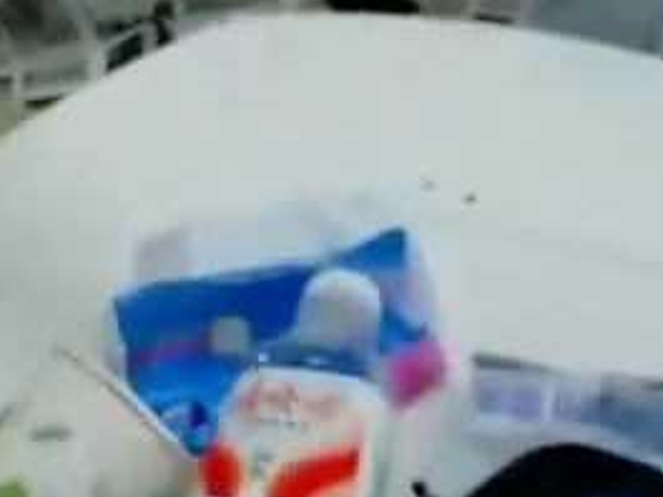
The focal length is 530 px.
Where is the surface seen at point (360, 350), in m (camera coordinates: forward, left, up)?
(0.201, -0.011, -0.039)

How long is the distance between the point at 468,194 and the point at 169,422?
0.235m

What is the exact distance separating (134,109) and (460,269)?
1.323 feet

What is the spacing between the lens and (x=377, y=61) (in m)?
0.599

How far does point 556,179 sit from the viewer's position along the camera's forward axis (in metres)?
0.355

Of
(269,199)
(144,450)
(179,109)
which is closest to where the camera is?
(144,450)

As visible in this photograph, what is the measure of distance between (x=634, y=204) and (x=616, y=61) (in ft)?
1.416

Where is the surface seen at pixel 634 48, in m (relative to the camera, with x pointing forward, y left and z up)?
(1.206, -0.835, 0.554)

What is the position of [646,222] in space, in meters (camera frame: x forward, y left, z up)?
(0.313, -0.213, 0.023)

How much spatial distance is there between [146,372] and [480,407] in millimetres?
133

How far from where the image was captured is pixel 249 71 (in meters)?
0.593

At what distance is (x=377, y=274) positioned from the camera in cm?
22.8

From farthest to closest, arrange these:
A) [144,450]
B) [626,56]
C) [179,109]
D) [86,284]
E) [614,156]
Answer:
1. [626,56]
2. [179,109]
3. [614,156]
4. [86,284]
5. [144,450]

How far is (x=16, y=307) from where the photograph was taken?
0.266 meters

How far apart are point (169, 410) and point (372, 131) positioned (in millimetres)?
294

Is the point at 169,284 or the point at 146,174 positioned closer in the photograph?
the point at 169,284

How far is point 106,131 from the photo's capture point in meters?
0.479

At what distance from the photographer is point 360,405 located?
0.472 feet

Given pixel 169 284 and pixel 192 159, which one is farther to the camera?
pixel 192 159

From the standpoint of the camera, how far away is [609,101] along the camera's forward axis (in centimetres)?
49.6

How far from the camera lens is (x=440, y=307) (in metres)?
0.254

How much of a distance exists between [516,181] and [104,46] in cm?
182.7

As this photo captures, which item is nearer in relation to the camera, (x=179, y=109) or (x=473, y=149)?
(x=473, y=149)
